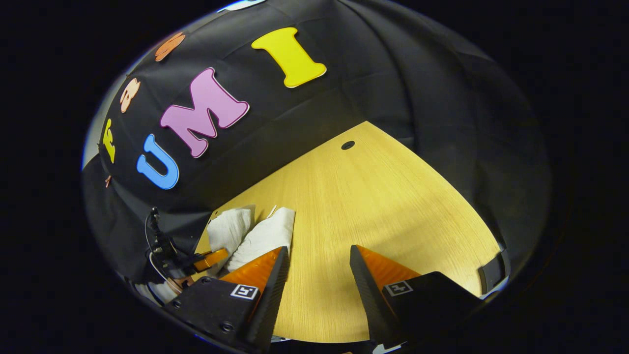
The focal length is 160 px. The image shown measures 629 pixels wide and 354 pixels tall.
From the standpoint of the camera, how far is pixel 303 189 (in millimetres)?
541

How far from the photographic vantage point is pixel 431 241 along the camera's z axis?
0.191 m

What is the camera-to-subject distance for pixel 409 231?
232mm

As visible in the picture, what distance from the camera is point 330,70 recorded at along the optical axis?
46.0 cm

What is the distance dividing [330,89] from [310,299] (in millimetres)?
737

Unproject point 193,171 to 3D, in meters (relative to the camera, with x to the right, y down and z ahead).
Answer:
(-0.615, -0.055, 0.625)

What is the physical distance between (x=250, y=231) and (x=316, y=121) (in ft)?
1.785

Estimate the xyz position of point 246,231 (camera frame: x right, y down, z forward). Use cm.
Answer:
(-22.5, 18.9, 45.7)

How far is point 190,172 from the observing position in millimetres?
622

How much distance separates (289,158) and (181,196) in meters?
0.746

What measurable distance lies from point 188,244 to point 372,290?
140.8 cm

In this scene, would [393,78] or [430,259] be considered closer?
[430,259]

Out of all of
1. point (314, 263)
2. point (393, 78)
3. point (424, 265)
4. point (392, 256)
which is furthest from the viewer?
point (393, 78)

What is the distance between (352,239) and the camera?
291 mm

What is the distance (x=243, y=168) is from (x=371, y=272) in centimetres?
73.5

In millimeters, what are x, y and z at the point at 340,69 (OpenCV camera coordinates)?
(98, -488, 455)

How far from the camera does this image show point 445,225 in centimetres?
19.2

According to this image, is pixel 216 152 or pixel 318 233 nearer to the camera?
pixel 318 233

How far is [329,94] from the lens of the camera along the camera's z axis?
0.539m

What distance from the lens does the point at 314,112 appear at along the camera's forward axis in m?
0.589

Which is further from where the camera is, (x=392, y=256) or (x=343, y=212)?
(x=343, y=212)

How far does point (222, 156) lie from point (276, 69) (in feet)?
1.565

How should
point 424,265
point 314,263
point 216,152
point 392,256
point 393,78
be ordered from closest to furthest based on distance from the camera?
point 424,265
point 392,256
point 314,263
point 393,78
point 216,152
